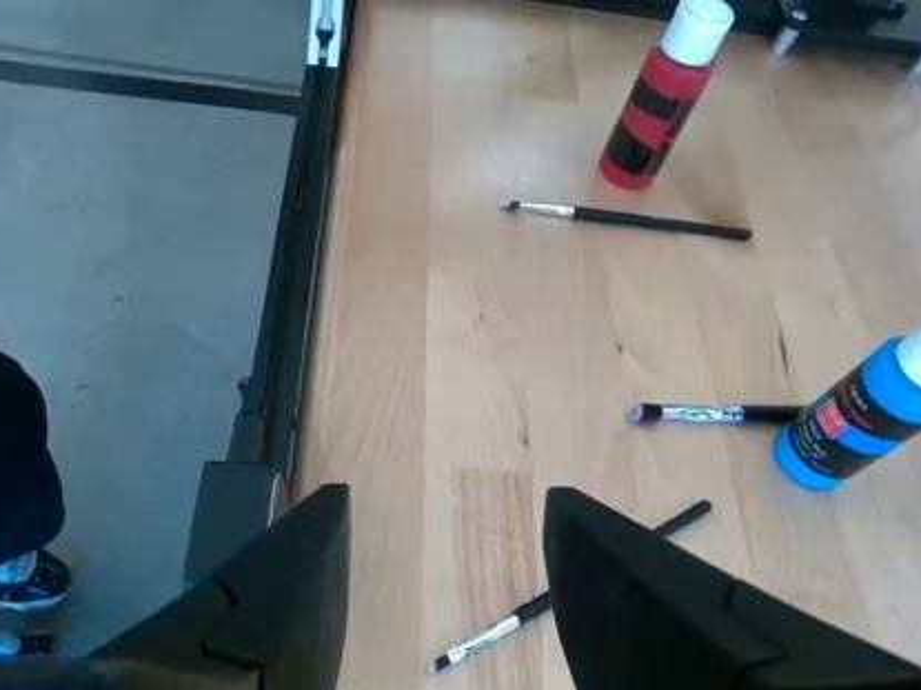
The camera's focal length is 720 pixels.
<question>Suppose the red paint bottle at x=673, y=76 is pushed on its left side, camera view. Does it slide toward the blue bottle at x=906, y=389? Answer in JSON.</question>
<answer>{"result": "yes"}</answer>
<question>Cutting a strip off one side of this photo to lose the red paint bottle at x=673, y=76 but keep the blue bottle at x=906, y=389, which side should I cut, left or right? Answer in JSON.</question>
<answer>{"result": "left"}</answer>
